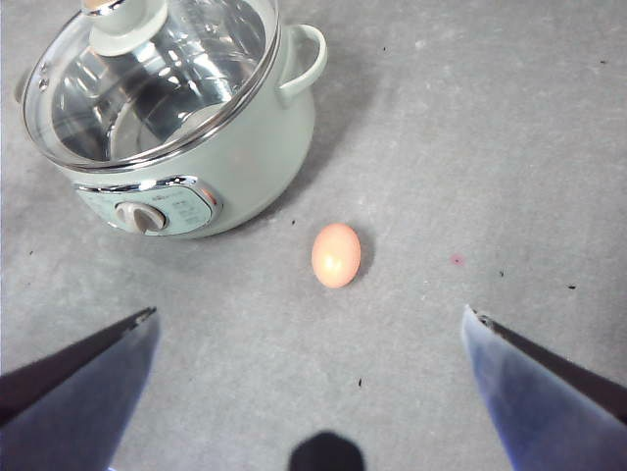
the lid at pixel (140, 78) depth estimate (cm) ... 47
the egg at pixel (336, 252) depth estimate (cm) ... 37
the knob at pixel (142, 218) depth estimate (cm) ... 37
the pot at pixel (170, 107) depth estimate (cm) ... 49
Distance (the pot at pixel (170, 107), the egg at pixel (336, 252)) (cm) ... 26
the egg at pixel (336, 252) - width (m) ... 0.04
